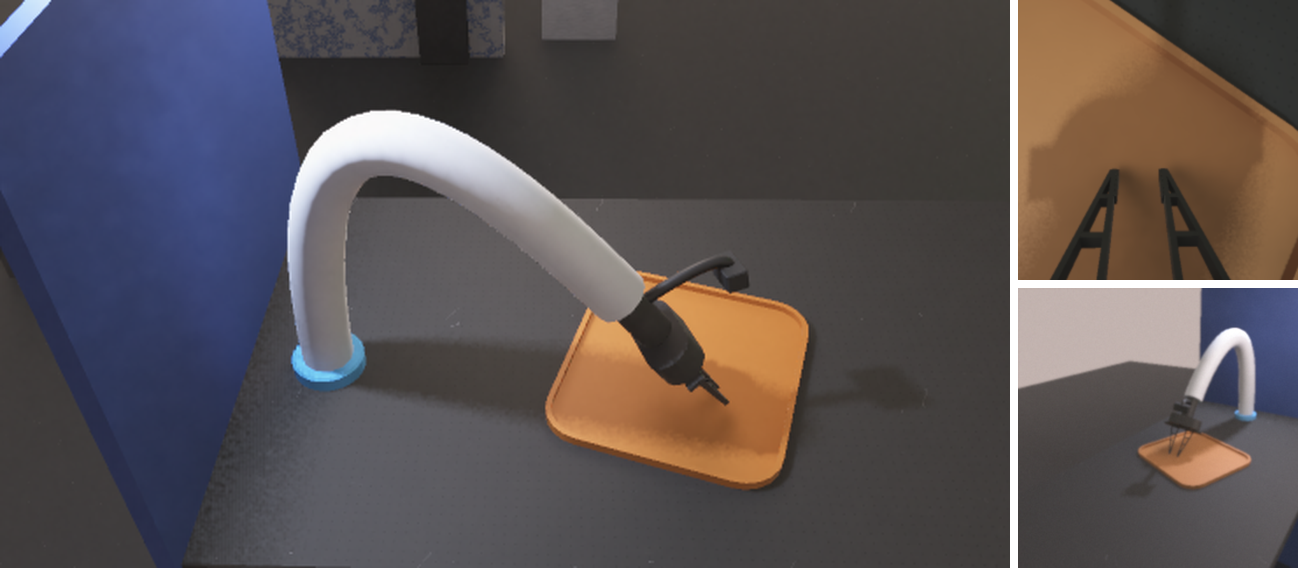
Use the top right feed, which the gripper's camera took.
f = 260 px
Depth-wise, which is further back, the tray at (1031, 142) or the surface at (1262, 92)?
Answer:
The surface at (1262, 92).
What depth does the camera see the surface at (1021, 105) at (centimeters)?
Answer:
15.1 cm.
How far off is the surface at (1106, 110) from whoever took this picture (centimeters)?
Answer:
16.3 cm.
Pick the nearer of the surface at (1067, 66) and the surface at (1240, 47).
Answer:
The surface at (1067, 66).
